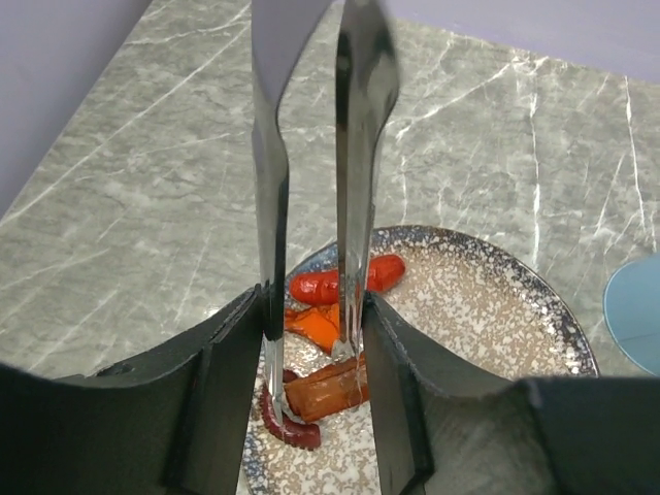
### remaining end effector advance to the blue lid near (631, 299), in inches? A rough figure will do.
Looks like 4in.

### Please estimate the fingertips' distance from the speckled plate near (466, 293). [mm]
225mm from the fingertips.

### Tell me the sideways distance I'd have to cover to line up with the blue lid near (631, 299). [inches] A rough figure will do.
I'd say 10in to the right.

